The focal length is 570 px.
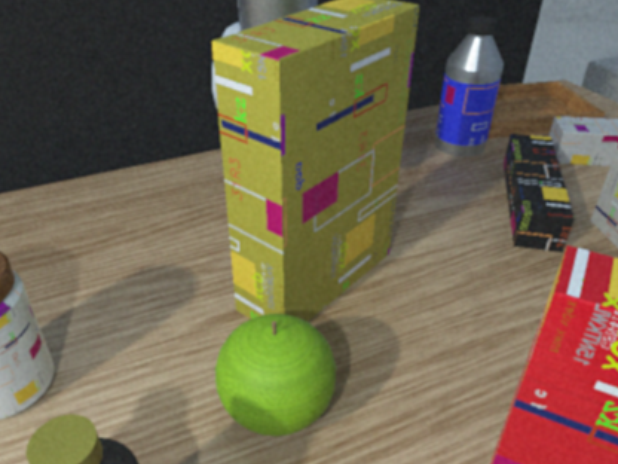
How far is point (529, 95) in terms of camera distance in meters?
0.873

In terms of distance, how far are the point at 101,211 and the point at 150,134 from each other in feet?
0.670

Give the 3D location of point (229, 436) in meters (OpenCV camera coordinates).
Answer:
(-0.055, 0.141, 0.388)

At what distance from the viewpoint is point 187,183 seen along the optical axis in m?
0.667

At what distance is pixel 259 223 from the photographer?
413 millimetres

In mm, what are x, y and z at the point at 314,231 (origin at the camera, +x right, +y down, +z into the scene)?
(4, 0, 433)

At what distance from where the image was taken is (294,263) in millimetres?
429

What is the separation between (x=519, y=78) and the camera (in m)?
1.030

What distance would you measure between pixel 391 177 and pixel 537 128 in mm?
368

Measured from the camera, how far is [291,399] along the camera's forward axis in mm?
348

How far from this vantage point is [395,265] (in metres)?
0.546

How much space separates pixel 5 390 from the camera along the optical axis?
37.8 centimetres

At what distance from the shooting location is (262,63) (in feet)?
1.117

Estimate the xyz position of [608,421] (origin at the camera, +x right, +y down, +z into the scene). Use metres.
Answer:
(0.134, 0.085, 0.259)
